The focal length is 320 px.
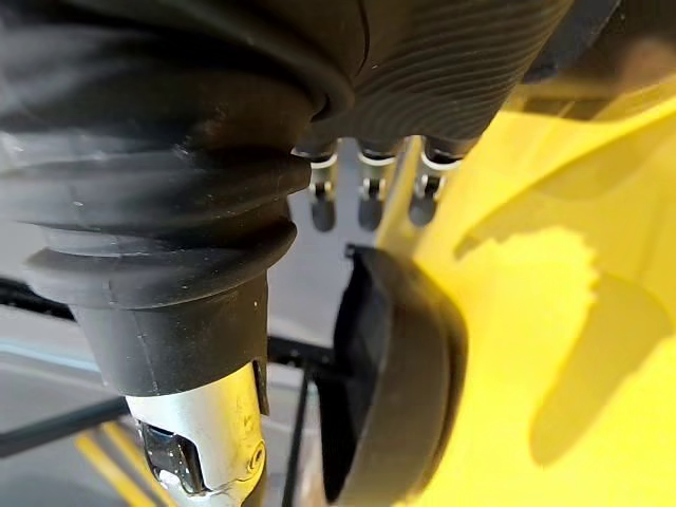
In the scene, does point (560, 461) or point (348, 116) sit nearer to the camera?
point (348, 116)

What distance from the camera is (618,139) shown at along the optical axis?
13.7 centimetres

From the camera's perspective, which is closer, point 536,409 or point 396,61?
point 396,61

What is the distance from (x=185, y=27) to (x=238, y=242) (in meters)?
0.034

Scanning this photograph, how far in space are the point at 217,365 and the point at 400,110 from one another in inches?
3.02

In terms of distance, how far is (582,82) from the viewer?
0.122m

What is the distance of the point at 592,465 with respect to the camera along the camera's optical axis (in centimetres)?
13.1

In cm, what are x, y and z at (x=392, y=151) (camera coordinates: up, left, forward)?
(4.7, -2.5, 13.0)

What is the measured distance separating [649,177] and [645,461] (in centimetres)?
10.6

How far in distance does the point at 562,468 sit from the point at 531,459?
0.055 feet

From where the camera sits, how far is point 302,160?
6.7 cm

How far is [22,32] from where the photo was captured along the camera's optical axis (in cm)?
3.7

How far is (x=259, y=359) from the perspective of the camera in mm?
81

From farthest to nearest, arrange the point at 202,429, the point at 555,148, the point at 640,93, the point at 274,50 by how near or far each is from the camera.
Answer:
1. the point at 555,148
2. the point at 640,93
3. the point at 202,429
4. the point at 274,50

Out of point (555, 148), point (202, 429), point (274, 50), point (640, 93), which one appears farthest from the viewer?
point (555, 148)

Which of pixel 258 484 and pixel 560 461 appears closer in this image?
pixel 258 484

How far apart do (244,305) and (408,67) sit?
62 millimetres

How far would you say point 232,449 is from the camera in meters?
0.087

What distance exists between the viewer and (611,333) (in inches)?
5.21

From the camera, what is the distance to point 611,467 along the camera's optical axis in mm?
124

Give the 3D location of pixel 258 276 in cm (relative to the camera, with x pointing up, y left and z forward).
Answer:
(-0.2, 1.5, 6.6)

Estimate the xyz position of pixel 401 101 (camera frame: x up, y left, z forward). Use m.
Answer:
(0.040, -0.017, 0.079)

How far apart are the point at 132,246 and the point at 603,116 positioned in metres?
0.186
